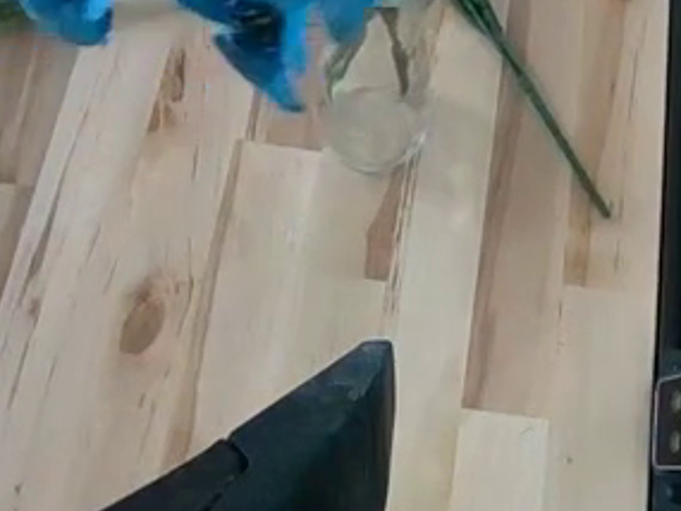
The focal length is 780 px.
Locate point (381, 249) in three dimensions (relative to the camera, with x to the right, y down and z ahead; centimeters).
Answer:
(2.2, -0.3, 39.1)

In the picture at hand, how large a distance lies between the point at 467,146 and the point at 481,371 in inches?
4.68

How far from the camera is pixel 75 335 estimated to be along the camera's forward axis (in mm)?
385

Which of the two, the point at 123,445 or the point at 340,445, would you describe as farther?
the point at 123,445

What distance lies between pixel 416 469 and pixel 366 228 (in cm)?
12.0

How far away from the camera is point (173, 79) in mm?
422

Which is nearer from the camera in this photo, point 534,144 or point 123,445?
point 123,445

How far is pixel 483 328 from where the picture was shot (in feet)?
1.237

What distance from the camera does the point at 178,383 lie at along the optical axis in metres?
0.376

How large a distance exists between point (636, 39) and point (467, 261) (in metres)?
0.169

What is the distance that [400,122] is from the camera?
410mm

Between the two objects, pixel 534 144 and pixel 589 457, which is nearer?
pixel 589 457

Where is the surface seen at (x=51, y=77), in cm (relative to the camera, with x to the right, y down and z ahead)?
(-14.3, -9.1, 42.4)

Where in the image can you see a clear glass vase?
[371,91]

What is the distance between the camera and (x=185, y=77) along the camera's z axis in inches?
16.61

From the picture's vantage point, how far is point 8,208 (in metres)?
0.404

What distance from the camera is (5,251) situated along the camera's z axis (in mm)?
398

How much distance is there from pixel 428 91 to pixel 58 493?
261 millimetres
